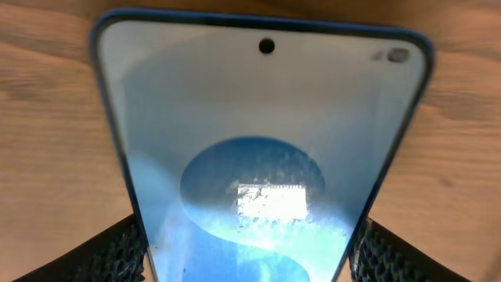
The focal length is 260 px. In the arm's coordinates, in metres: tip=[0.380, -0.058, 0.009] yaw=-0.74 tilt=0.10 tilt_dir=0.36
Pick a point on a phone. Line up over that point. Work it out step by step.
Phone: pixel (260, 105)
Spot straight below the gripper: (250, 231)
Gap right in the image ≈ 0.003 m
Gap up in the image ≈ 0.047 m
Image right, in the arm's axes = (cos(yaw), sin(yaw)) = (cos(-0.74), sin(-0.74)) = (0.738, -0.674)
Image up, in the arm's axes = (-sin(yaw), cos(yaw)) = (0.674, 0.738)
Move = gap right × image right + gap up × image up = 0.003 × (0.738, -0.674) + 0.047 × (0.674, 0.738) = (0.034, 0.033) m
New position = tip + move = (0.380, -0.058) + (0.034, 0.033) = (0.414, -0.025) m
Distance to move = √(0.034² + 0.033²) = 0.047 m
Lined up already (within 0.02 m)? 0.047 ≥ 0.02, so no
